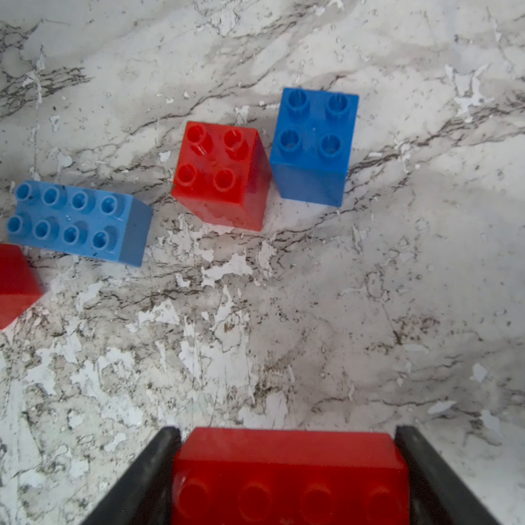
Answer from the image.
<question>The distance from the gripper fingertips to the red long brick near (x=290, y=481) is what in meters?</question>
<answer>Approximately 0.031 m.</answer>
